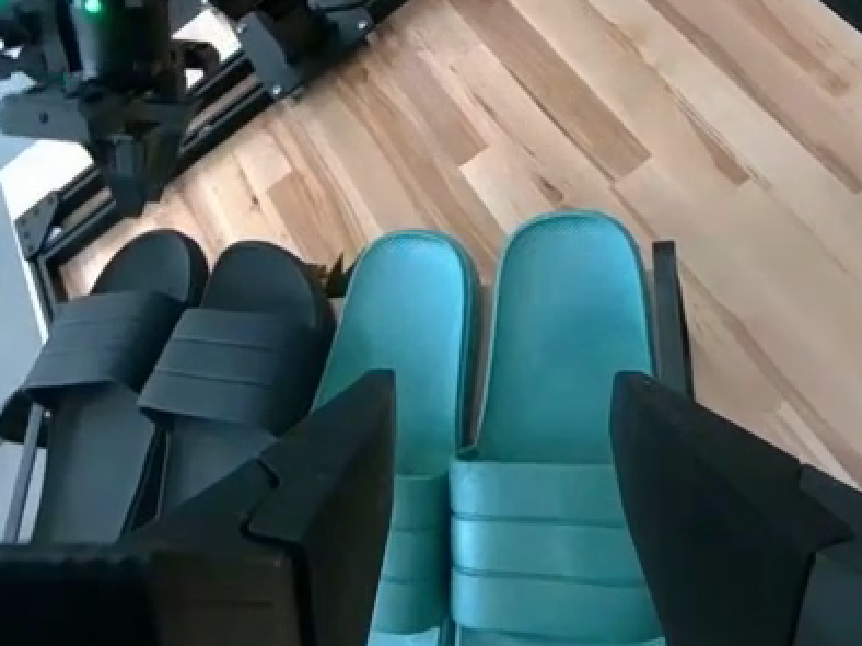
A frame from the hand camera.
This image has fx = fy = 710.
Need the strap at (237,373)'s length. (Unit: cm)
About 9.4 cm
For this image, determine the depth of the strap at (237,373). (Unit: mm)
About 408 mm
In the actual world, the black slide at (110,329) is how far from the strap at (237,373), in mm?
About 95 mm
